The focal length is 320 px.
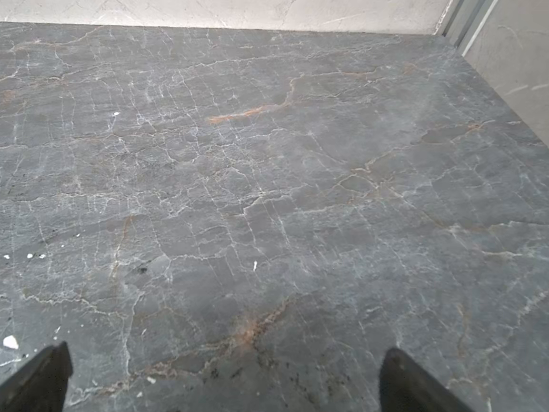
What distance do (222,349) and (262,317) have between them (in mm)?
26

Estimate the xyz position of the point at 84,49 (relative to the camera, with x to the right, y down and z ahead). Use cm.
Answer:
(-20.5, -15.8, 30.8)

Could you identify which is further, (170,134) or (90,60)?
(90,60)

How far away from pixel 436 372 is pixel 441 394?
0.384 ft

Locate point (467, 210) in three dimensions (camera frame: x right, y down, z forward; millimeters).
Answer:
(134, 1, 255)

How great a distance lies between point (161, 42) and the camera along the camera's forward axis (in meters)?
0.335

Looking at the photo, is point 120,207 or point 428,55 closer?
point 120,207

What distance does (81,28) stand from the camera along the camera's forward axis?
330 millimetres

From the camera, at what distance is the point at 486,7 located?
0.417m

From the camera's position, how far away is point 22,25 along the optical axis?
1.051 feet

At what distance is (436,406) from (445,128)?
27.8 centimetres

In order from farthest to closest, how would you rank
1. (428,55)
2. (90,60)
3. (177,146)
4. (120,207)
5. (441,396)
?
(428,55), (90,60), (177,146), (120,207), (441,396)

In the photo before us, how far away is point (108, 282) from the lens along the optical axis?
0.177 m

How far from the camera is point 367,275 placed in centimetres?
21.0

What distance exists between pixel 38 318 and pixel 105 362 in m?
0.045

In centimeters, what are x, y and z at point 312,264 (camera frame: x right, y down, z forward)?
(2.1, 3.3, 20.7)

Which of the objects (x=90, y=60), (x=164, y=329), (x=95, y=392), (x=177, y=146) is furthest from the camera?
(x=90, y=60)

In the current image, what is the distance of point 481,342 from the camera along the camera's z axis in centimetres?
19.9

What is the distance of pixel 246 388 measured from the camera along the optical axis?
0.532 ft

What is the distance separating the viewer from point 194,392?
6.15 inches

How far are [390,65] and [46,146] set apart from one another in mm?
349

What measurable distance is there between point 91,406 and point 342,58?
1.184 ft

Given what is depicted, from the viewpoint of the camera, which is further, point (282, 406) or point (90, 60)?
point (90, 60)
